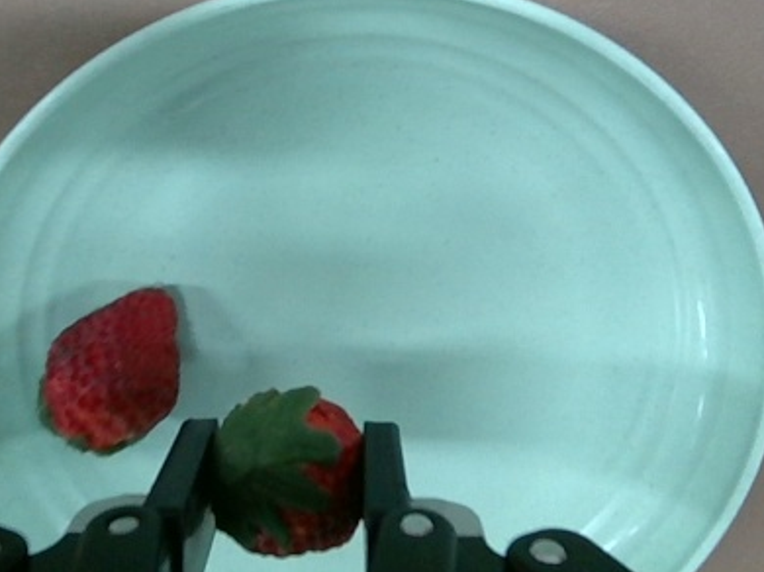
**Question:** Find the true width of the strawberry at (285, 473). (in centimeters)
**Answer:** 2.7 cm.

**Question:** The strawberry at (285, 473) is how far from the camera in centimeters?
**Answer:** 13.4 cm.

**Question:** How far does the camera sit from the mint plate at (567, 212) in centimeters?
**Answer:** 18.4 cm.

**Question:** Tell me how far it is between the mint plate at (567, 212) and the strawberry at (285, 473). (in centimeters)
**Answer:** 9.3 cm.

